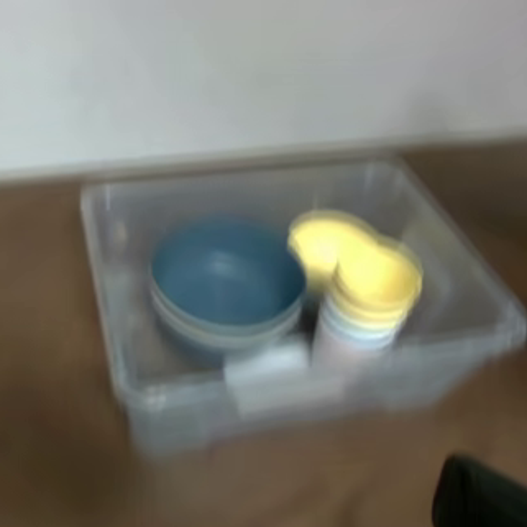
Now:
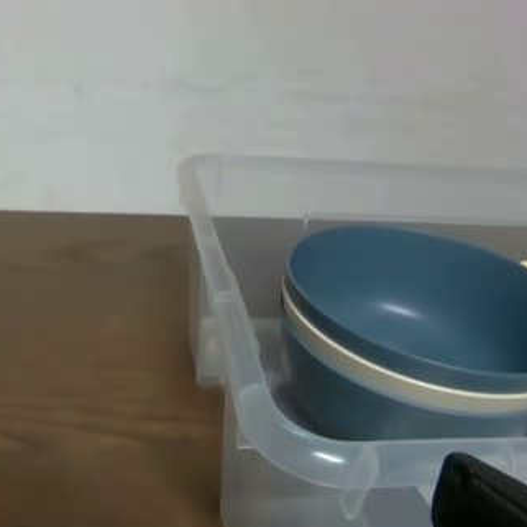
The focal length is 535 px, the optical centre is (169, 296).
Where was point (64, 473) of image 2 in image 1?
[42, 391]
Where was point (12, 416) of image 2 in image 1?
[5, 362]
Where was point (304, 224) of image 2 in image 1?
[165, 216]
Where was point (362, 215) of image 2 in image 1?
[200, 206]
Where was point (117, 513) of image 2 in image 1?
[73, 408]
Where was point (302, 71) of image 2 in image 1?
[165, 63]
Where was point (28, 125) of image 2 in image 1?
out of view
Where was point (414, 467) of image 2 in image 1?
[177, 400]
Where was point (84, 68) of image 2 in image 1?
out of view
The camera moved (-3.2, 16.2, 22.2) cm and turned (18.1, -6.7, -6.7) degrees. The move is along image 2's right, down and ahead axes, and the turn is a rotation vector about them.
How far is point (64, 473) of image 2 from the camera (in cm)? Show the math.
In image 1: (42, 391)
Lens distortion: small
Corrected for the turn = (42, 391) rotated by (-18.1, 6.7, 6.7) degrees = (75, 563)
Parallax in y = 563 - 473 = 90 px
Pixels from centre = 563 - 296 = 267 px
Depth = (focal length * move down - pixels from centre * move ahead) / parallax = (535 * 16.2 - 267 * 22.2) / 90 = (8667 - 5927.4) / 90 = 2739.6 / 90 = 30.4 cm
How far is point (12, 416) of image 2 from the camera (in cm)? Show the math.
In image 1: (5, 362)
Lens distortion: small
Corrected for the turn = (5, 362) rotated by (-18.1, 6.7, 6.7) degrees = (43, 524)
Parallax in y = 524 - 416 = 108 px
Pixels from centre = 524 - 296 = 228 px
Depth = (focal length * move down - pixels from centre * move ahead) / parallax = (535 * 16.2 - 228 * 22.2) / 108 = (8667 - 5061.6) / 108 = 3605.4 / 108 = 33.4 cm
